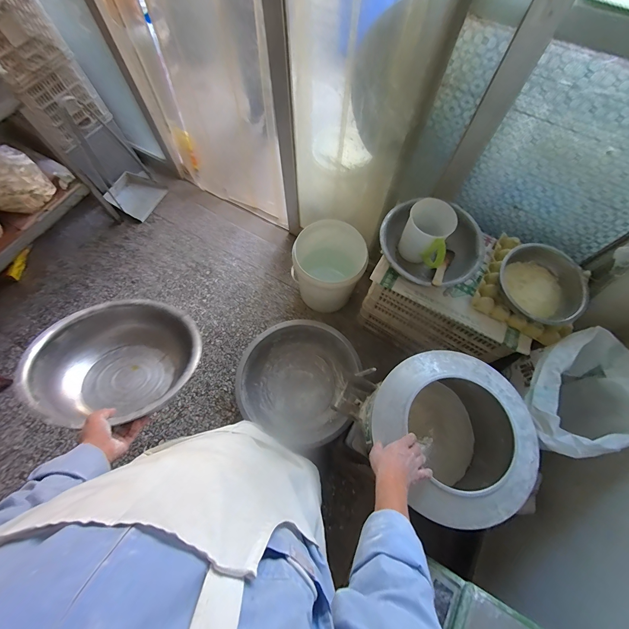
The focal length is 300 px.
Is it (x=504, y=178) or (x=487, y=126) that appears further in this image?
(x=504, y=178)

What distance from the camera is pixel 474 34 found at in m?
0.679

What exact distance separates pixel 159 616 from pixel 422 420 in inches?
32.72

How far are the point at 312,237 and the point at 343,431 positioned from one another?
33.07 inches

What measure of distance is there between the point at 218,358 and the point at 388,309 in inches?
32.92

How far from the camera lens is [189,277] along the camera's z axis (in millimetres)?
1642

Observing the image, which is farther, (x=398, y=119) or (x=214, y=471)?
(x=398, y=119)

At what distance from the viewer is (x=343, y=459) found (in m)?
1.279

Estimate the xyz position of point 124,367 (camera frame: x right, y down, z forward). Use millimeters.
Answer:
(-479, 135, 758)

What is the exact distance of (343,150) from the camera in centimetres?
111.5

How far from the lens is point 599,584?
72.8cm

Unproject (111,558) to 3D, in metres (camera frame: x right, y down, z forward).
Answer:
(-0.126, 0.151, 0.186)

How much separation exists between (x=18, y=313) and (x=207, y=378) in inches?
40.65

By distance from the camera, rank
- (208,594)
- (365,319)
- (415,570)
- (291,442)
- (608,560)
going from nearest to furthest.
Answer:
(208,594), (415,570), (608,560), (291,442), (365,319)

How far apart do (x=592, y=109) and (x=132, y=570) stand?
1.088 meters

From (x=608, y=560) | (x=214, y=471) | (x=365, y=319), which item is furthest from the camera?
(x=365, y=319)

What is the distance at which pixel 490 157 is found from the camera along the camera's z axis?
0.884 m

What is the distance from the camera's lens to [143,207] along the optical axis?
70.54 inches

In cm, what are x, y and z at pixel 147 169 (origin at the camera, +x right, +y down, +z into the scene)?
(-105.8, -91.8, 191.1)

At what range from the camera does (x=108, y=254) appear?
5.480 feet

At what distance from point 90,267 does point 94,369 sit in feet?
3.936

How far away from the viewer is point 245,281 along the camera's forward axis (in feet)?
5.338

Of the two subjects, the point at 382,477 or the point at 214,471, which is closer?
the point at 214,471
